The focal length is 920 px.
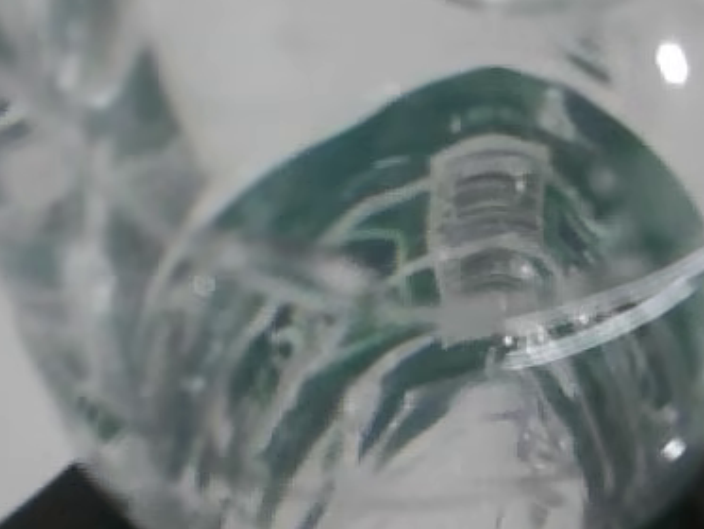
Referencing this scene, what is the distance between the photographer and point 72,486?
91 millimetres

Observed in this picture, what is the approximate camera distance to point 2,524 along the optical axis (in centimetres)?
8.5

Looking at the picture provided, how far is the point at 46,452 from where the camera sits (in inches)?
13.78

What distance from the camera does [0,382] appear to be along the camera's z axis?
31.9 cm

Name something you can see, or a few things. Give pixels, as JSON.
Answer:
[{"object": "clear bottle", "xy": [401, 361]}]
